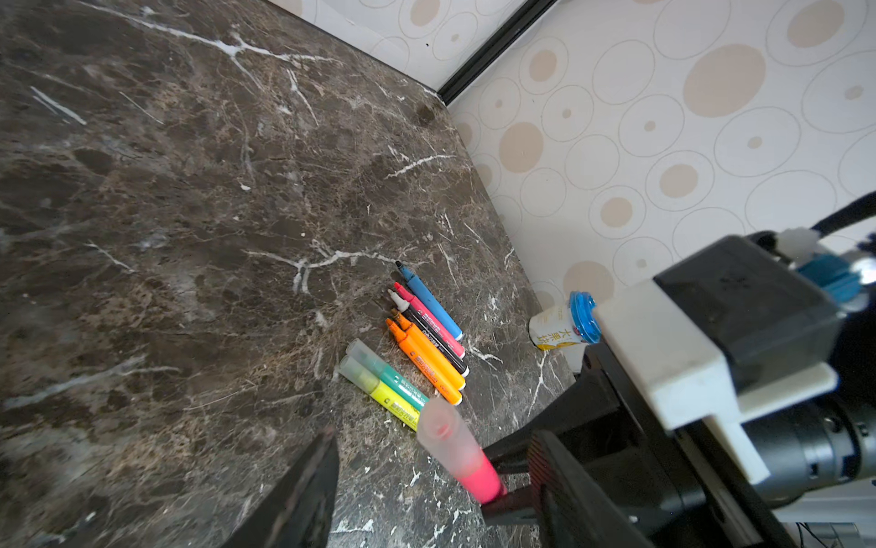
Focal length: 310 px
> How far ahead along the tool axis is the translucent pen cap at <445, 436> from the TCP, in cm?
1.1 cm
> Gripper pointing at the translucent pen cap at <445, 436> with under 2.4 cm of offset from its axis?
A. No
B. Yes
B
